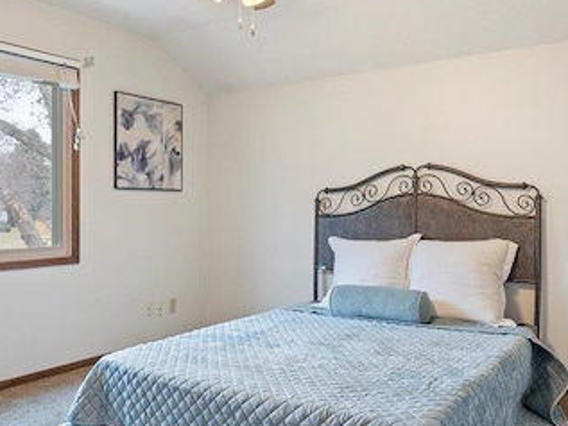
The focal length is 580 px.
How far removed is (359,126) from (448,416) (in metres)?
2.49

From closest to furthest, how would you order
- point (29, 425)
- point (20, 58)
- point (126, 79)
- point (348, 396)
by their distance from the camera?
point (348, 396)
point (29, 425)
point (20, 58)
point (126, 79)

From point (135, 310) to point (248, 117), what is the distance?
5.60ft

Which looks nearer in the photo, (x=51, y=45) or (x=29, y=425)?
(x=29, y=425)

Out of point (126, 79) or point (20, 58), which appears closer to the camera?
point (20, 58)

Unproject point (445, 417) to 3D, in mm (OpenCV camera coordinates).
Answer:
(503, 644, 1849)

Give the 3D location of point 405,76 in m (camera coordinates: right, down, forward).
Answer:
(0.79, -0.90, 3.86)

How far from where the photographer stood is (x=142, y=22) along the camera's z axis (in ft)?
12.7

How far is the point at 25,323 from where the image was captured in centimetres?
340

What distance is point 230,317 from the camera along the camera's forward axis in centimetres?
462

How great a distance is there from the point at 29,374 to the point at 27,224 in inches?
35.9

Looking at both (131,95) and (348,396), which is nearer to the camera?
(348,396)

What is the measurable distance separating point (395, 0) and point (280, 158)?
4.75 feet

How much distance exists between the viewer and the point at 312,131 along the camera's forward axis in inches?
167

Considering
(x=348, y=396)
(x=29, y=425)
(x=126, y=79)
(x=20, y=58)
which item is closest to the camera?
(x=348, y=396)

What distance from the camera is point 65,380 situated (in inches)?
135

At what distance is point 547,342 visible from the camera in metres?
3.41

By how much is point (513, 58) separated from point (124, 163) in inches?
102

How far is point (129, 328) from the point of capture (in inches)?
160

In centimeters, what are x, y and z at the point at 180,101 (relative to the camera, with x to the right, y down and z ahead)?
(-82, -88, 449)

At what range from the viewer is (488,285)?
3.23 meters

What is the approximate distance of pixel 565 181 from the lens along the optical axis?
3382 millimetres

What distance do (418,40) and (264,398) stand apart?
98.1 inches
